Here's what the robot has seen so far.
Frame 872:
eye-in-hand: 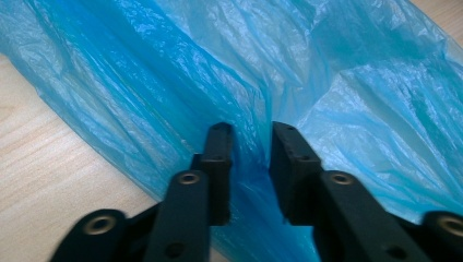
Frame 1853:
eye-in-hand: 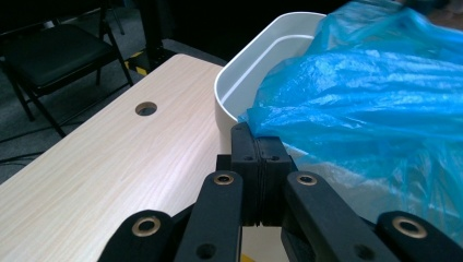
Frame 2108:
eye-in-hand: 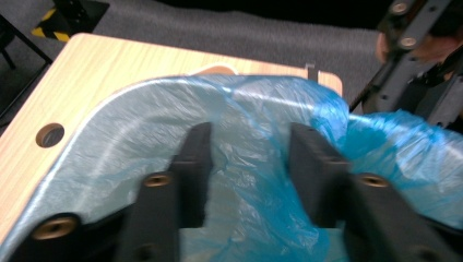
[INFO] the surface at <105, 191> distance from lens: 0.114 metres.
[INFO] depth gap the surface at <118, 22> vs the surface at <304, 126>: 1.295 metres.
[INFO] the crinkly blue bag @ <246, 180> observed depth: 0.138 metres.
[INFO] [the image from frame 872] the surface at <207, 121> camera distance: 0.115 metres.
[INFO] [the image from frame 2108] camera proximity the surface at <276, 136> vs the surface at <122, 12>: The surface at <276, 136>.
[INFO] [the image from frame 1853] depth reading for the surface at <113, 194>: 0.402 metres.
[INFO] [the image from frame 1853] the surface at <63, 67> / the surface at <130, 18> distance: 1.511 metres.
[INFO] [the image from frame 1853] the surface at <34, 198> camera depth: 0.390 metres.
